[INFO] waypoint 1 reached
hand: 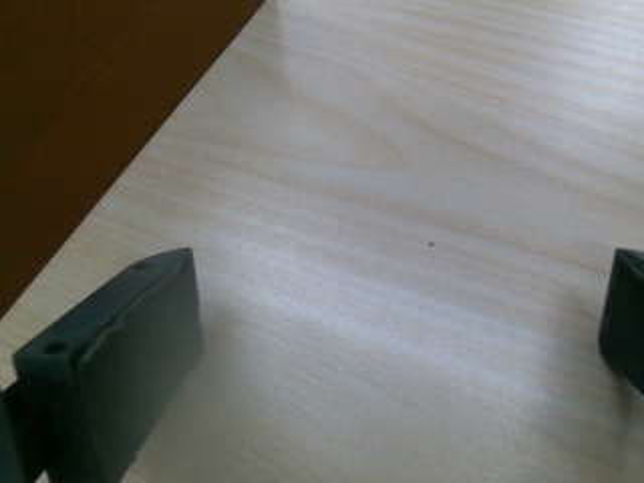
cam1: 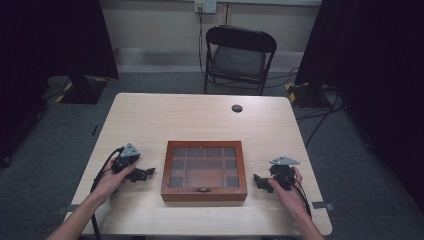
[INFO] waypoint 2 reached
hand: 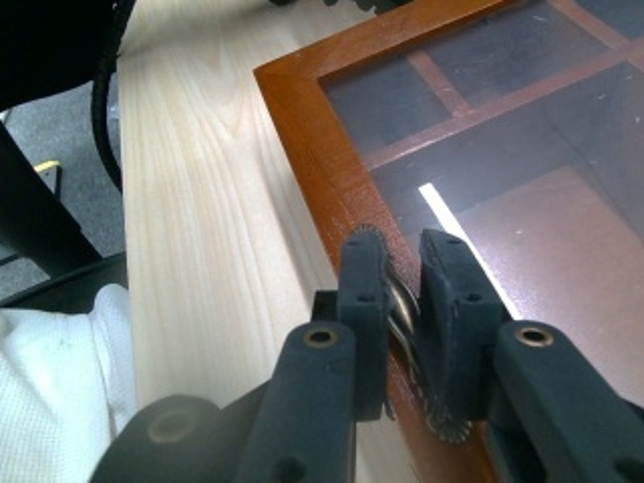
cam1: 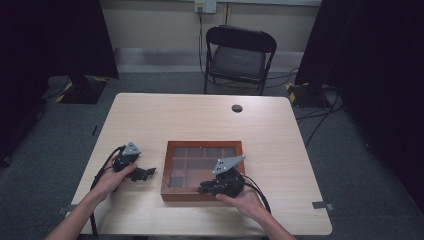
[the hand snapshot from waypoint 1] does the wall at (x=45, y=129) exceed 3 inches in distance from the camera Yes.
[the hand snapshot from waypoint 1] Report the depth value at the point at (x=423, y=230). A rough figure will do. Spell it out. Five inches.
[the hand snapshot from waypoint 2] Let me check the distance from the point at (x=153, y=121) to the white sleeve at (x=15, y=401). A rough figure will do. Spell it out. Seven inches.
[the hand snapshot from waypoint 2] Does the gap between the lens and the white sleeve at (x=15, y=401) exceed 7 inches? Yes.
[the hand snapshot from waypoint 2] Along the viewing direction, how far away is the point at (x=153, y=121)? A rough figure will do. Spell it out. Eleven inches.
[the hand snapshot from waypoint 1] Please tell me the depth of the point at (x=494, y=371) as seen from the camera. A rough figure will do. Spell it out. Four inches.
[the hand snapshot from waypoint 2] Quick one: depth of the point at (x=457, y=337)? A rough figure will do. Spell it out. Three inches.
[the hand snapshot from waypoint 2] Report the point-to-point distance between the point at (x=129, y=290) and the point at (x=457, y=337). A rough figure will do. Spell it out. Seven inches.
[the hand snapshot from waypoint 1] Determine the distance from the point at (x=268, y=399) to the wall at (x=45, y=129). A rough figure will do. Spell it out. Three inches.
